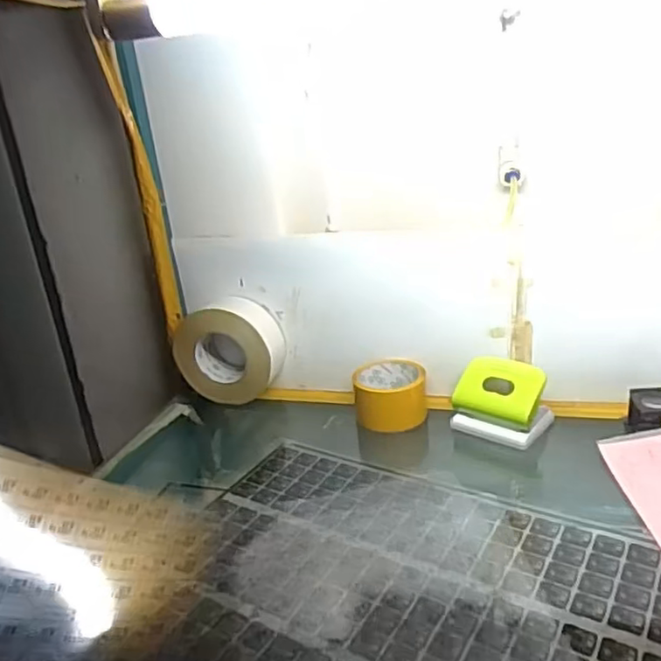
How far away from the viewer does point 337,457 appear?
0.740 meters

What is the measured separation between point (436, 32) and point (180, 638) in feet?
2.771

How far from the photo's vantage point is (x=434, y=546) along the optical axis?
22.71 inches

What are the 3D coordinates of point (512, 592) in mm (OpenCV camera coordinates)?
(151, 217, 519)

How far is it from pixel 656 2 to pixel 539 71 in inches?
6.30

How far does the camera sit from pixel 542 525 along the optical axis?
58.8 centimetres

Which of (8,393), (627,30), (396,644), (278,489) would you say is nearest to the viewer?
(396,644)

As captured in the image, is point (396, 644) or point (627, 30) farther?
point (627, 30)

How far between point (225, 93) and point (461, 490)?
0.616 metres

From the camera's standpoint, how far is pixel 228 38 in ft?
2.803

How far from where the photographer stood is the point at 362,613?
0.512 metres

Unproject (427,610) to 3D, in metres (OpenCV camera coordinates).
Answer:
(0.079, 0.228, 0.509)

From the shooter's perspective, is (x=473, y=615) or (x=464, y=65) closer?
(x=473, y=615)

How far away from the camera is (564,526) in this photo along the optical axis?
1.909ft

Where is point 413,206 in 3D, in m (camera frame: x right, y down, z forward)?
(0.118, -0.177, 0.896)

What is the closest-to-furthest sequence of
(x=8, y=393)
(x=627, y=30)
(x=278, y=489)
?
(x=278, y=489) < (x=627, y=30) < (x=8, y=393)

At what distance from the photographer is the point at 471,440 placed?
775 millimetres

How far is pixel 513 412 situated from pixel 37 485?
19.69 inches

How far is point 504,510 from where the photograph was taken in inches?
24.19

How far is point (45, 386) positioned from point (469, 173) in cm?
94.8

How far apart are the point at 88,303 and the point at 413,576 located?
0.718 m

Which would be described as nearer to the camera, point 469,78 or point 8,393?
point 469,78

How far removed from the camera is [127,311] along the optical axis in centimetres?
104.9
